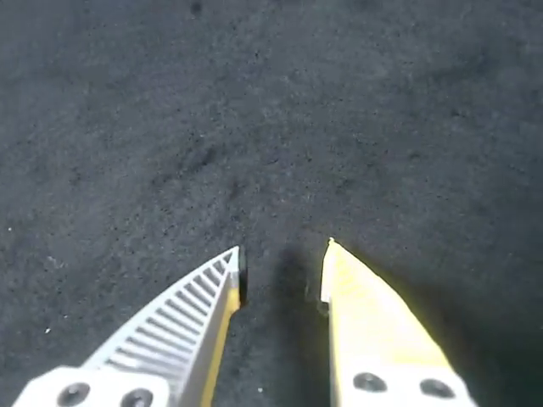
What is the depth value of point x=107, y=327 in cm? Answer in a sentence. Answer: I'd estimate 15.1 cm.
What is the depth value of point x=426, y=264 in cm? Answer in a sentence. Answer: It's about 13.0 cm away.
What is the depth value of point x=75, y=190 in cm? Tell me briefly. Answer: Looks like 16.1 cm.
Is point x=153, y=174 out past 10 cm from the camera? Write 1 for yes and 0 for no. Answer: 1
